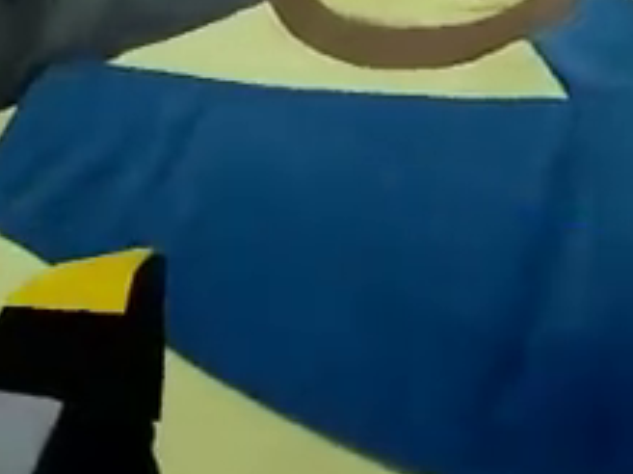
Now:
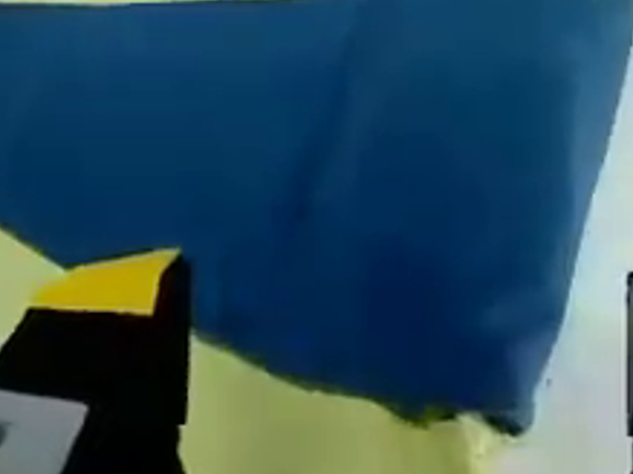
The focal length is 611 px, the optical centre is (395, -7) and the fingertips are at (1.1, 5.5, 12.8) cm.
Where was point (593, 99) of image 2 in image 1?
out of view
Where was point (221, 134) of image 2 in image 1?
[420, 255]
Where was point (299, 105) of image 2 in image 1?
[501, 227]
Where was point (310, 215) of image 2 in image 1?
[524, 352]
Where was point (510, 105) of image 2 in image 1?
out of view
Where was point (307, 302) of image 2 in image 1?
[525, 437]
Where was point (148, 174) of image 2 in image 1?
[335, 294]
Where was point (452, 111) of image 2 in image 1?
out of view
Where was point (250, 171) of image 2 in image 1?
[456, 300]
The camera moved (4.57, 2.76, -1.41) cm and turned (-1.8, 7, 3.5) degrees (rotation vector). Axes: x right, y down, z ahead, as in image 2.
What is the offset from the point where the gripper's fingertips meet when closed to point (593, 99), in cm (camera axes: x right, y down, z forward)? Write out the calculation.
Match in image 1: out of view, so can't triangulate
Estimated depth ~ 17.2 cm
Right of the camera ~ 5.9 cm
Down from the camera ~ 3.2 cm
Offset = (right, down, depth) - fingertips = (5.9, 3.2, 17.2) - (1.1, 5.5, 12.8) = (4.8, -2.3, 4.4) cm
Would the fingertips close on that exact spot? no
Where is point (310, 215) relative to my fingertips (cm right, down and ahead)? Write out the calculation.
Match in image 1: (524, 352)
Lens distortion: too large to triangulate
Estimated depth ~ 15.7 cm
Right of the camera ~ -2.3 cm
Down from the camera ~ 6.0 cm
Offset = (right, down, depth) - fingertips = (-2.3, 6.0, 15.7) - (1.1, 5.5, 12.8) = (-3.4, 0.5, 2.9) cm
Would the fingertips close on that exact spot? no
